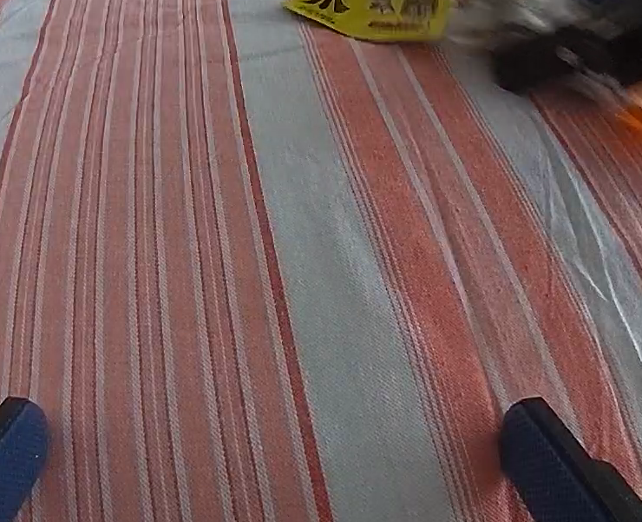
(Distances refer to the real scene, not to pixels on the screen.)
The straight-line distance between the point at (135, 454) and the point at (432, 140) is 12.4 cm.
Seen from the camera, the point at (570, 387) lies at a depth of 11.9 cm.
The distance between the lens and the point at (135, 454) is 10.4 cm.
Along the camera's viewing axis, the point at (432, 140) is 16.4 cm out.
From the point at (570, 387) to the point at (565, 71) it is 10.7 cm.
Measured from the camera, the point at (147, 473) is 10.2 cm away.
The depth at the point at (565, 71) is 16.3 cm.
In camera coordinates, the point at (408, 239) has a depth of 14.1 cm.
